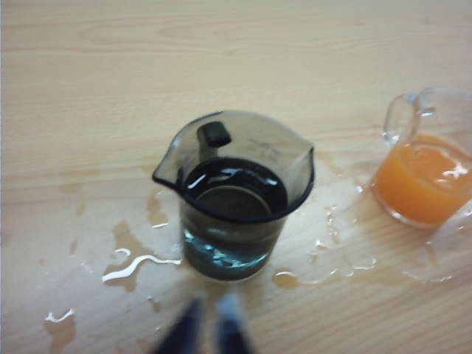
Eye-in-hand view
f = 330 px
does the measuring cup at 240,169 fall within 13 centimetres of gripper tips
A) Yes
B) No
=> A) Yes
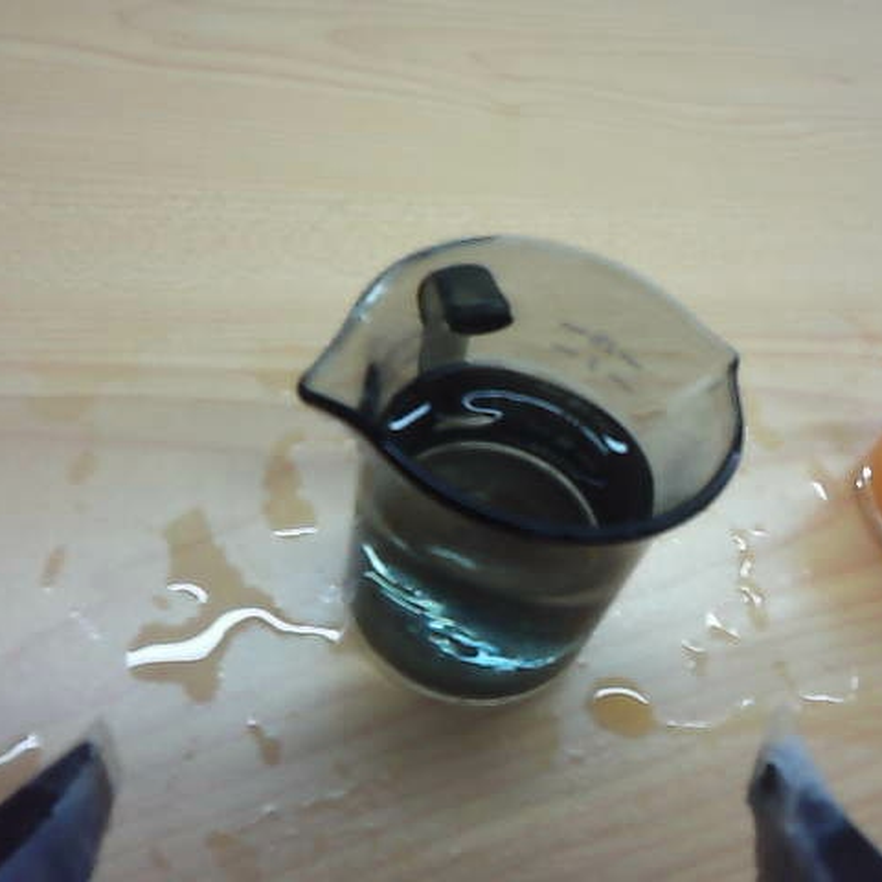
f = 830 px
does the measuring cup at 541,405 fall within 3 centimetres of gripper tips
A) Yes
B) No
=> B) No
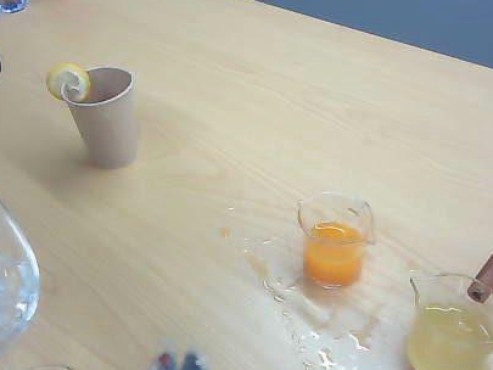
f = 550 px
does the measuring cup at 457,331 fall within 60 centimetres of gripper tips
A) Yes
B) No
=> A) Yes
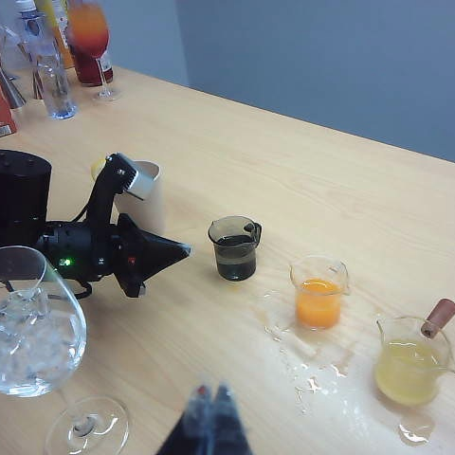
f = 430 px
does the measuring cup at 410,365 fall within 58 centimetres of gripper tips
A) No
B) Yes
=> B) Yes
